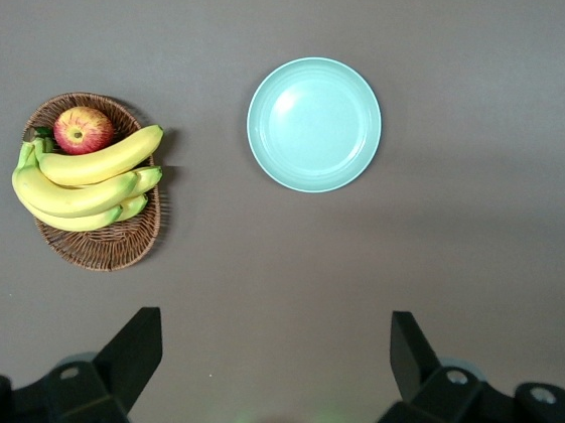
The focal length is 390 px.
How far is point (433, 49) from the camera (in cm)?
57.6
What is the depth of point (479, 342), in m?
0.663
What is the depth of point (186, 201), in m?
0.632
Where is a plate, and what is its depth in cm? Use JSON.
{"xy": [314, 115], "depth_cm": 59.5}
